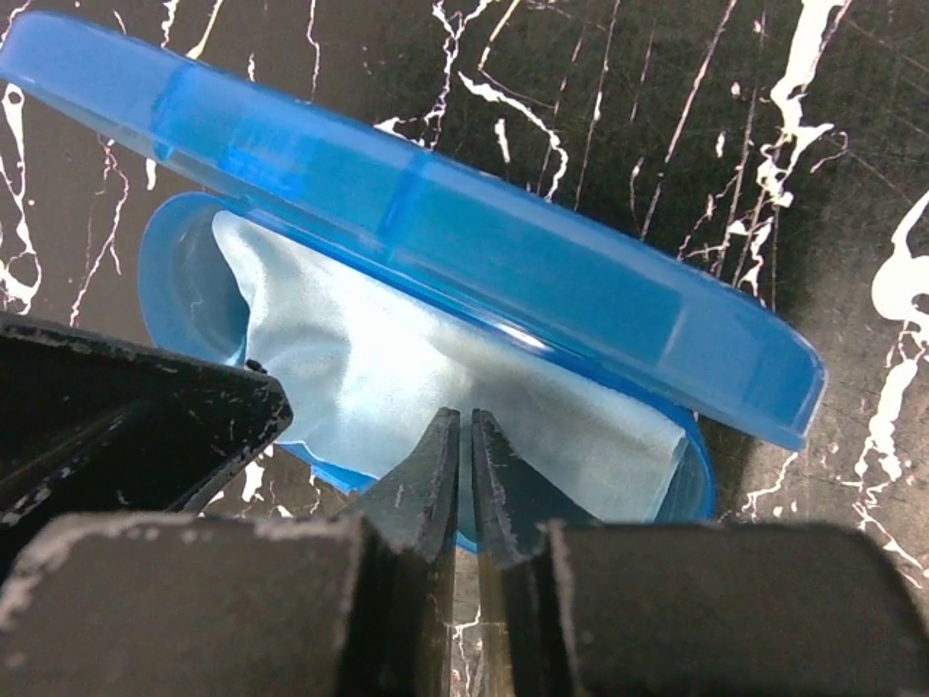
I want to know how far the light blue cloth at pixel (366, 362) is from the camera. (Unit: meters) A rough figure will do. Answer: 0.16
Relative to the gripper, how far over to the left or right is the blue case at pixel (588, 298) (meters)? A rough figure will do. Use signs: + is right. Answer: 0.02
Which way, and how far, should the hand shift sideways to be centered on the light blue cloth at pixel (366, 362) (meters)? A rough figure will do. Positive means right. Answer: -0.03
